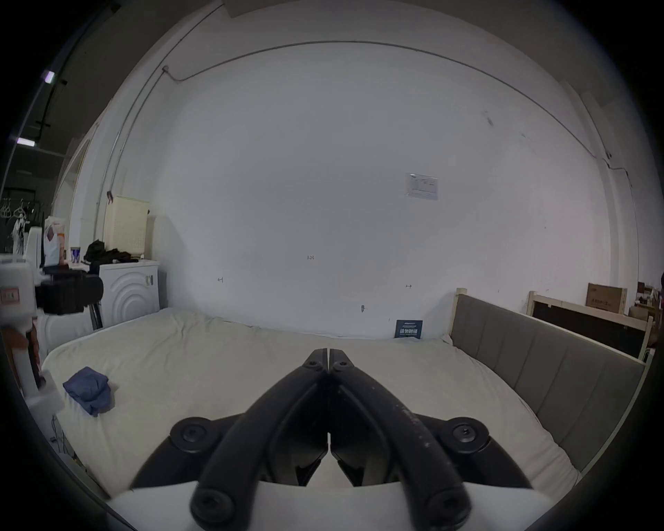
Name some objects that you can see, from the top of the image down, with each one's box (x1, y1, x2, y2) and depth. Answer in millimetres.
white paper sign: [406, 174, 438, 200]; 1105 mm
dark blue sign card: [394, 320, 423, 339]; 1143 mm

